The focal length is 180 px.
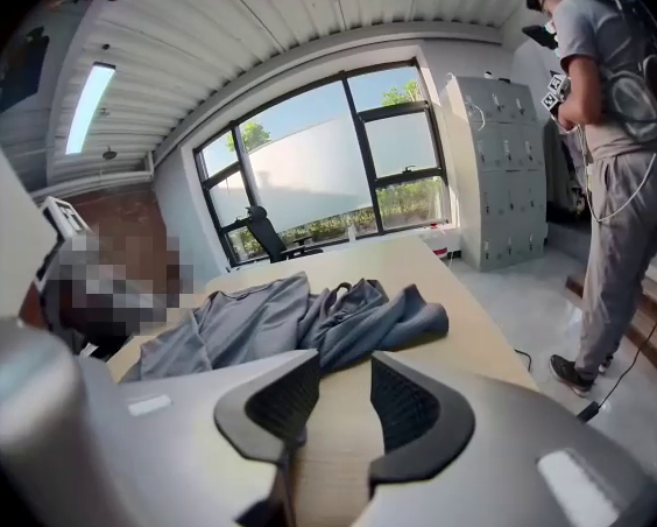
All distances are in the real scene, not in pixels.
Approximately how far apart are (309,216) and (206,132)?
6.750 ft

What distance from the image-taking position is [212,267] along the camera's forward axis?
2.726 meters

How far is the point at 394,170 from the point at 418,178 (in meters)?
0.316

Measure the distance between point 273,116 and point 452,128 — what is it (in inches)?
85.86

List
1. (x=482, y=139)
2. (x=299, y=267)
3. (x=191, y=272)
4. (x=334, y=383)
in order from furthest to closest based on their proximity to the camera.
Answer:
(x=191, y=272) → (x=482, y=139) → (x=299, y=267) → (x=334, y=383)

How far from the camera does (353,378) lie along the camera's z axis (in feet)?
0.567

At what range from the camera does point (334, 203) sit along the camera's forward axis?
221.9cm

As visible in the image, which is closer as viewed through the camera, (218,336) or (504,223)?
(218,336)

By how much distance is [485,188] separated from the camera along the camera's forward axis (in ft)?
3.540

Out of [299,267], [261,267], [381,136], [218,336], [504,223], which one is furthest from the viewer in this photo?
[381,136]

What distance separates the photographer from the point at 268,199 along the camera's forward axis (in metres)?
2.409

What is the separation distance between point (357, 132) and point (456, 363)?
234.4 cm

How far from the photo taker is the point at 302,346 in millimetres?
230

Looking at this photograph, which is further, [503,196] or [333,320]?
[503,196]

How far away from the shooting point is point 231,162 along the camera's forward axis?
7.578 ft

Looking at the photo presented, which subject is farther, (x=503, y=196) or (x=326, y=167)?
(x=326, y=167)

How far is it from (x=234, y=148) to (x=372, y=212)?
222.6 centimetres

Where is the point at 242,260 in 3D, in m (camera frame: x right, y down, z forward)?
(-1.500, -0.053, 2.952)

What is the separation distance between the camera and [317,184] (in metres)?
2.175

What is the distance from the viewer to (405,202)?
2.002 meters

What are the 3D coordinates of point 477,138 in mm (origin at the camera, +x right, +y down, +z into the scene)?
(1176, -1042, 949)

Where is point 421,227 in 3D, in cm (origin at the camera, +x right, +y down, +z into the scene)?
(114.3, -44.9, 197.5)

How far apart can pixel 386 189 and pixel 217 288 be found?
2026 millimetres
